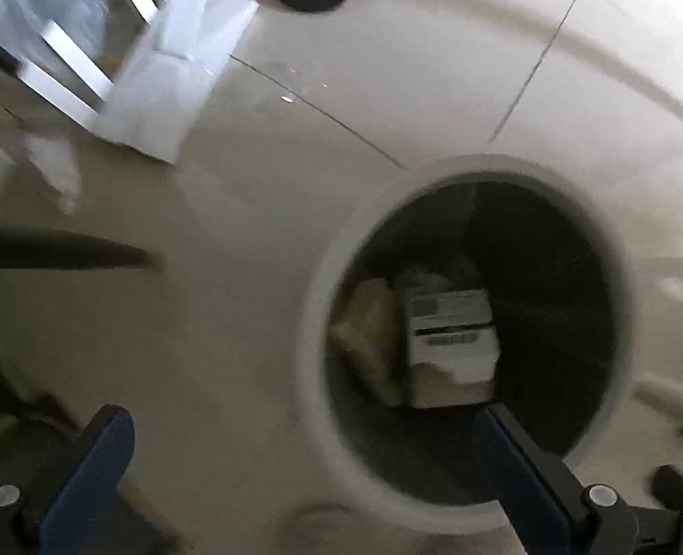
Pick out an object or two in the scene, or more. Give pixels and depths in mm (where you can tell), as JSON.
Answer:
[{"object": "printed label", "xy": [449, 339]}, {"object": "dark chair leg", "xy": [26, 248]}, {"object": "yellowish wrapper", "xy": [365, 332], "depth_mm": 334}]

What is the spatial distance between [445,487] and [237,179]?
0.41m

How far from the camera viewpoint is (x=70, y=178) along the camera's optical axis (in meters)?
0.49

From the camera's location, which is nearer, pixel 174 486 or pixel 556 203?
pixel 556 203

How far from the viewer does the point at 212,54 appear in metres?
0.50

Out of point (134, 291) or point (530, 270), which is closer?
point (530, 270)

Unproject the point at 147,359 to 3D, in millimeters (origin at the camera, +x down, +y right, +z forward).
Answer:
(106, -249, 486)

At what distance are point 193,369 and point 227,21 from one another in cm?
48.8

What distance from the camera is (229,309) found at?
0.49 metres

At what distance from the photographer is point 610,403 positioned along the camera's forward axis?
219 millimetres

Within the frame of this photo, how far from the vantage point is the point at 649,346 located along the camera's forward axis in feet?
1.62

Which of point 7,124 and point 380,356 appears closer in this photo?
point 380,356

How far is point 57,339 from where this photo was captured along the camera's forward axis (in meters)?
0.48

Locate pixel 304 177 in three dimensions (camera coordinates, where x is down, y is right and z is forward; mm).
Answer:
(-123, -45, 497)

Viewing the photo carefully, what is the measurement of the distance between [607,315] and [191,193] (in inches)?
18.56

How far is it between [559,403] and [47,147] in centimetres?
71.2

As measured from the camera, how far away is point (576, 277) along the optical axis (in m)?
0.26

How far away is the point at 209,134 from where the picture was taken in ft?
1.63
